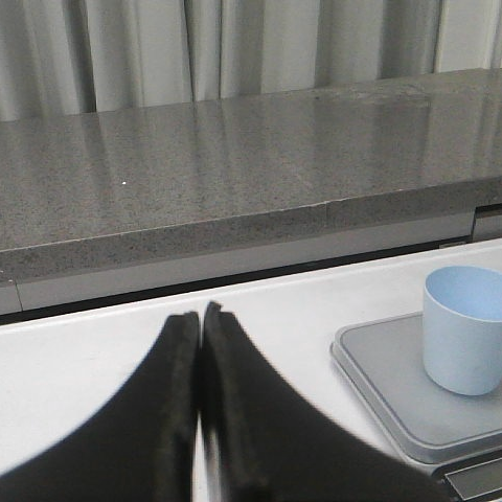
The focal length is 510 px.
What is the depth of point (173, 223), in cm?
59.1
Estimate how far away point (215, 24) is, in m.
1.10
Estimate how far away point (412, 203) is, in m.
0.64
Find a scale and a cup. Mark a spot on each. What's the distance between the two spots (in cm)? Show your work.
Scale: pixel (472, 441), depth ≈ 37.7 cm
Cup: pixel (469, 334), depth ≈ 37.3 cm
Difference in the image plane ≈ 7.9 cm
Depth difference = 37.7 - 37.3 = 0.4 cm
Straight-line distance = sqrt(difference in the image plane^2 + depth difference^2) = sqrt(7.9^2 + 0.4^2) = 7.9 cm
